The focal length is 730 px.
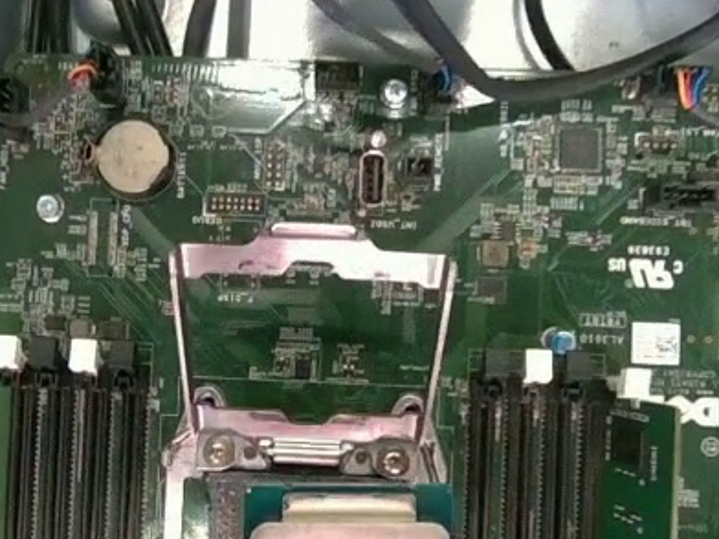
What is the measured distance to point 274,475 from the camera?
18.9 centimetres

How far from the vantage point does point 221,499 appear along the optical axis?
0.191m

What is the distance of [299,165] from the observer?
20.3 cm

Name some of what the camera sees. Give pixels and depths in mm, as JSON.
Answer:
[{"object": "cpu cover", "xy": [310, 259], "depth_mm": 199}]

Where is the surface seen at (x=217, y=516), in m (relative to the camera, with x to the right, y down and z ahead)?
(-0.038, 0.066, 0.190)

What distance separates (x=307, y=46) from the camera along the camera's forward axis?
0.718ft

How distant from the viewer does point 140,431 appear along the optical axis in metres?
0.192

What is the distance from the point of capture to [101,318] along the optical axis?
0.196 meters

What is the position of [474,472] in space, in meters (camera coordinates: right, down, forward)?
(0.031, 0.054, 0.196)

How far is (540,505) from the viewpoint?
0.195 m

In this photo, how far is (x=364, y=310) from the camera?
0.656ft

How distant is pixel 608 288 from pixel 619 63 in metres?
0.061

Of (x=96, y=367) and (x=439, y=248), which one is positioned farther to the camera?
(x=439, y=248)

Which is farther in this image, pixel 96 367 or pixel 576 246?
pixel 576 246

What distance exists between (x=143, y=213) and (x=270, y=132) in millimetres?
42

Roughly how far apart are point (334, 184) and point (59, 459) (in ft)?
0.348

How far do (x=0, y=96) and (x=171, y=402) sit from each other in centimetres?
9.5
